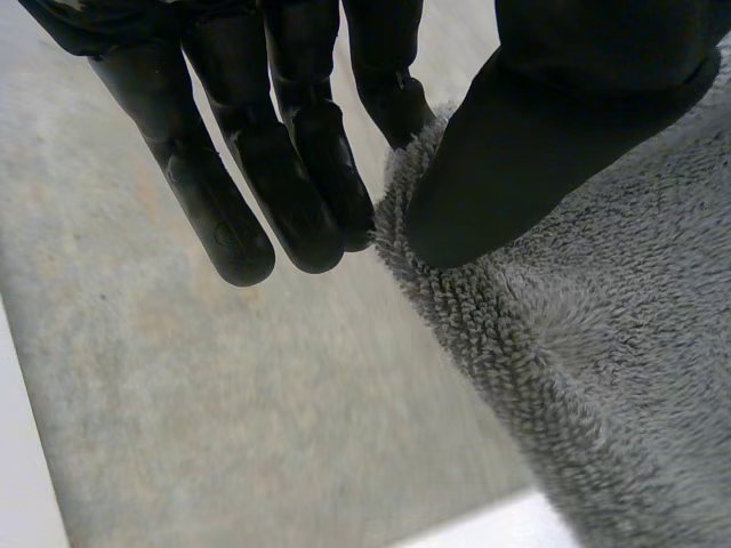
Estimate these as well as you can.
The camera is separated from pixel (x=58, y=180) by 63 cm.
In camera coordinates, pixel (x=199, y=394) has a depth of 63 cm.
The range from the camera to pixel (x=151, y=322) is 63 cm.
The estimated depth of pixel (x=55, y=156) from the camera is 63 cm.
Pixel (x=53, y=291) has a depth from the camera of 62 cm.
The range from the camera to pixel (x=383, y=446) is 65 cm.
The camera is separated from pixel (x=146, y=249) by 64 cm.
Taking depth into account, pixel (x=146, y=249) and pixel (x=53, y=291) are 14 cm apart.
